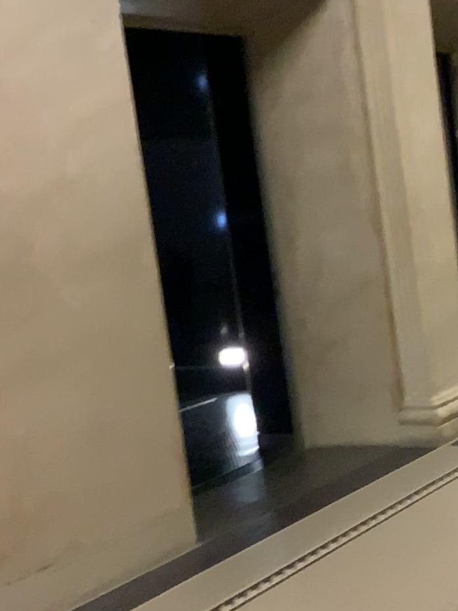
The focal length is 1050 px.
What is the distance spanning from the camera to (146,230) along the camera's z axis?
4882mm

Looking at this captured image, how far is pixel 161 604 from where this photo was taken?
4.07 m

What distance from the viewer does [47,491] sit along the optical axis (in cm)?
421

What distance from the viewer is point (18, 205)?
416 centimetres

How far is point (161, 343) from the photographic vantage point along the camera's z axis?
4.74 meters

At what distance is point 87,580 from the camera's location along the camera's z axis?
4.34m

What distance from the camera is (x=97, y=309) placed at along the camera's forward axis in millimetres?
4460

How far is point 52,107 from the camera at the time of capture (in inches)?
170

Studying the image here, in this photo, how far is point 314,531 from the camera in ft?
15.3
